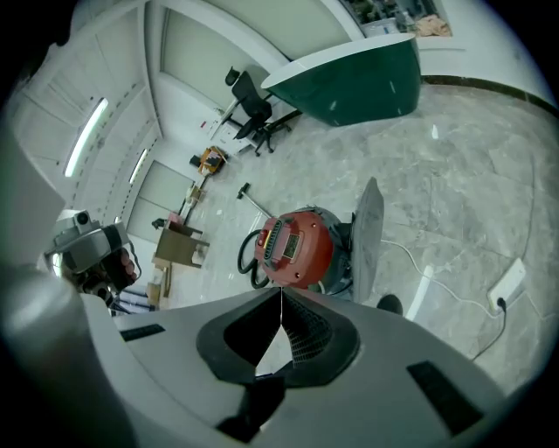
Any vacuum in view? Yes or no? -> Yes
